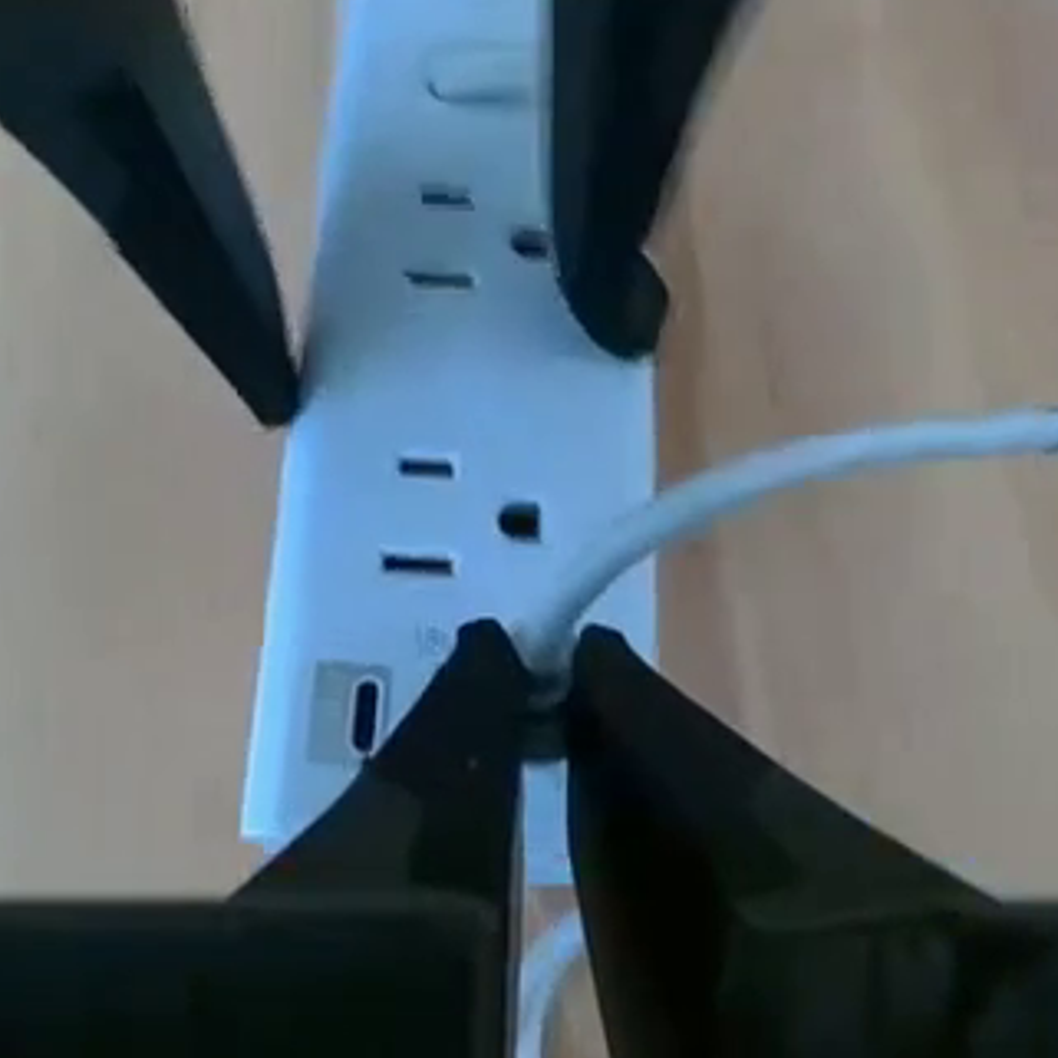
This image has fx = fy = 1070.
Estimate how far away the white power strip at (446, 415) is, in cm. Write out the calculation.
True span ≈ 4.3 cm
Edge pixels: (308, 399), (655, 441)
Apparent span = √((655 - 308)² + (441 - 399)²) = 350 px
Distance = focal length × true span / apparent span = 1070 × 4.3 / 350 = 13.1 cm
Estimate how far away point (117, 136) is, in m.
0.109
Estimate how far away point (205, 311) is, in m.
0.126
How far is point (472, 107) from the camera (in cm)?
15.1
